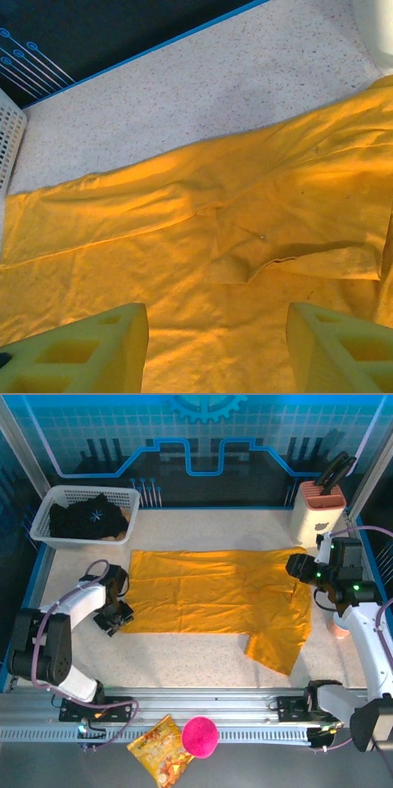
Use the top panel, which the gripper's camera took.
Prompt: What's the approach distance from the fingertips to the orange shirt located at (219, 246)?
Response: 224 millimetres

